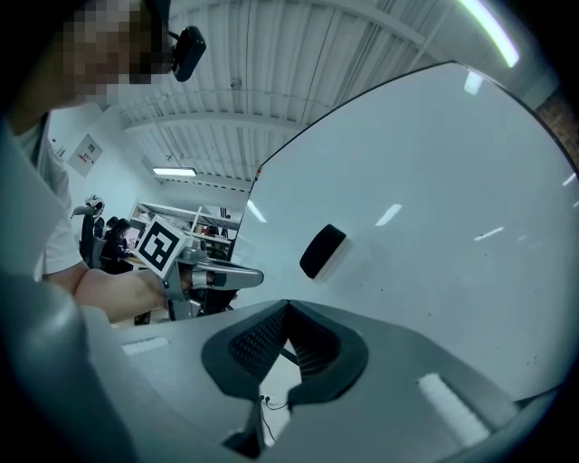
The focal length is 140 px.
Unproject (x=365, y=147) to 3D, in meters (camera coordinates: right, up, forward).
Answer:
(0.202, 0.220, 0.307)

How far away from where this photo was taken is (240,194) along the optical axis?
335.3cm

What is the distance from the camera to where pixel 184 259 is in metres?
0.154

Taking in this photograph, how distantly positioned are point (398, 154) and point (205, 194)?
3.925 m

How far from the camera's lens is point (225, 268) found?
0.596 ft

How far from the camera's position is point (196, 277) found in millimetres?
163

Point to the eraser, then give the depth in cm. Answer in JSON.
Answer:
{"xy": [322, 250], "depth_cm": 26.8}

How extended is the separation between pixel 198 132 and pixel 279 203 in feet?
8.223

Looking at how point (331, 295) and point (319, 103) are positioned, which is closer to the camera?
point (331, 295)

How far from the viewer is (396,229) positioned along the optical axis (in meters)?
0.204

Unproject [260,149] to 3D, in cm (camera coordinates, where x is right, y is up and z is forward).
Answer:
(-53.2, 139.9, 215.3)

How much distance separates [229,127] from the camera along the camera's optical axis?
5.720ft

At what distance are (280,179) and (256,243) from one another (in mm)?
305

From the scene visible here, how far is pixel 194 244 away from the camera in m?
0.193

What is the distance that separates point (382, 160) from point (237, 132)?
7.708ft

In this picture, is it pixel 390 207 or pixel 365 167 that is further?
pixel 365 167

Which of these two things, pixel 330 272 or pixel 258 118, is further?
pixel 258 118

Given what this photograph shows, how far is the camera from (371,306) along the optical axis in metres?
0.190
